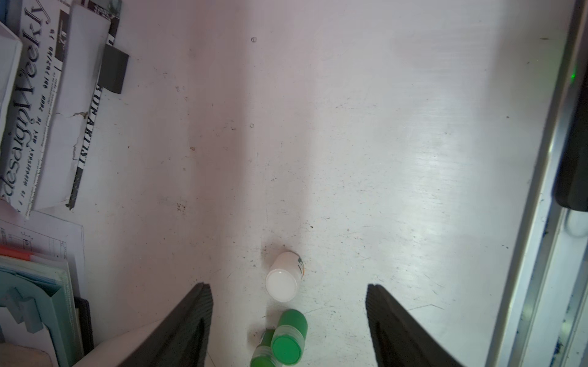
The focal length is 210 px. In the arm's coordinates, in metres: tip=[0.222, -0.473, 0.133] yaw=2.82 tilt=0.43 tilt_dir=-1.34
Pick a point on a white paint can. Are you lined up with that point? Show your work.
White paint can: at (286, 270)
Spot straight below the gripper: (322, 220)
Offset right in the picture ~ -0.029 m
Offset up in the picture ~ -0.038 m
Picture right, in the arm's axes = (cos(yaw), sin(yaw)) = (cos(2.82), sin(2.82)) = (-0.949, 0.316)
Picture up, in the arm's axes = (-sin(yaw), cos(yaw)) = (-0.316, -0.949)
Move = offset right * picture right + offset up * picture up = -0.029 * (-0.949, 0.316) + (-0.038) * (-0.316, -0.949) = (0.040, 0.027) m
New position = tip + move = (0.222, -0.473) + (0.040, 0.027) = (0.262, -0.446) m
Length of the move = sqrt(0.040**2 + 0.027**2) = 0.048 m
Lined up (within 0.02 m)? 0.048 >= 0.02, so no
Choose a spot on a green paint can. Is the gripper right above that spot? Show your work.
Green paint can: at (288, 339)
Spot straight below the gripper: (322, 220)
Offset right in the picture ~ -0.029 m
Offset up in the picture ~ -0.107 m
Picture right, in the arm's axes = (cos(yaw), sin(yaw)) = (cos(2.82), sin(2.82)) = (-0.949, 0.316)
Picture up, in the arm's axes = (-sin(yaw), cos(yaw)) = (-0.316, -0.949)
Move = offset right * picture right + offset up * picture up = -0.029 * (-0.949, 0.316) + (-0.107) * (-0.316, -0.949) = (0.061, 0.092) m
New position = tip + move = (0.222, -0.473) + (0.061, 0.092) = (0.283, -0.381) m
Length of the move = sqrt(0.061**2 + 0.092**2) = 0.110 m
Lined up (within 0.02 m)? 0.110 >= 0.02, so no
